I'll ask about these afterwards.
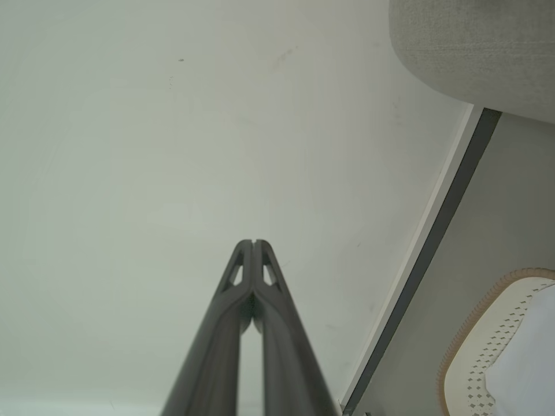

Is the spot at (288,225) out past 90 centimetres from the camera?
no
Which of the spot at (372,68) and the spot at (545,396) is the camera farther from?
spot at (372,68)
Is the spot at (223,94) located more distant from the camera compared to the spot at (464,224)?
no
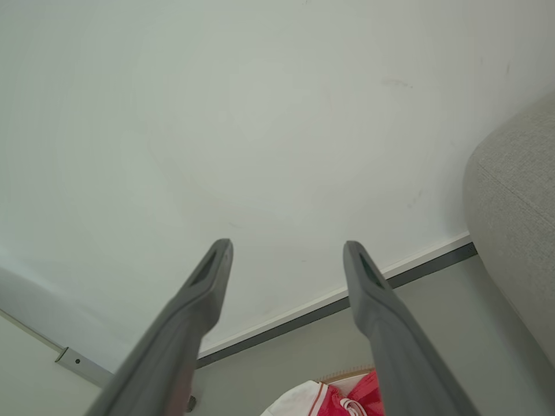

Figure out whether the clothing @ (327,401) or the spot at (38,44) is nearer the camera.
clothing @ (327,401)
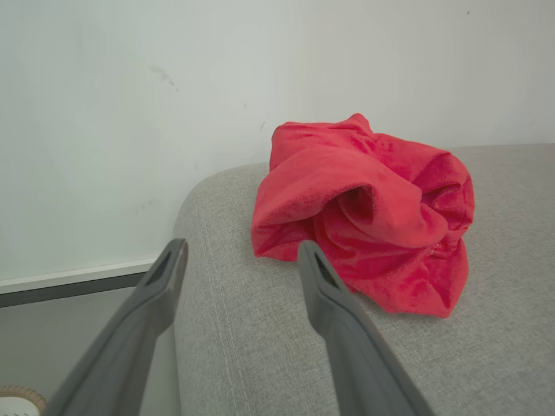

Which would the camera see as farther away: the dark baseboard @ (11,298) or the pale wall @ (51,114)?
dark baseboard
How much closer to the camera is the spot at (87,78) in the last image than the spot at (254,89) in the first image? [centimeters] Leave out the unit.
11.7
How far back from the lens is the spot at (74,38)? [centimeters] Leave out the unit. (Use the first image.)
43.5
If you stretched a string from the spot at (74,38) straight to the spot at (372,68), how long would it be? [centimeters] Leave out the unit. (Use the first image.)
49.4
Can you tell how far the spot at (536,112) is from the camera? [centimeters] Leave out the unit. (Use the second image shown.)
32.8
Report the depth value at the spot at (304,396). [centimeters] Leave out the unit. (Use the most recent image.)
15.3
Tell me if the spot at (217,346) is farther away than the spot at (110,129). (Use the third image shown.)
no
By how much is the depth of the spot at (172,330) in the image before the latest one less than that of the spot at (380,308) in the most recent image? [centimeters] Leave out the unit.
12.2
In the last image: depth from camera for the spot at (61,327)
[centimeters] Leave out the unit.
48.6
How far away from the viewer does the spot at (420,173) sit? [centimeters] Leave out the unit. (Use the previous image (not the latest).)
55.2
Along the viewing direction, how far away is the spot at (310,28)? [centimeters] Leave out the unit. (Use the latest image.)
46.6
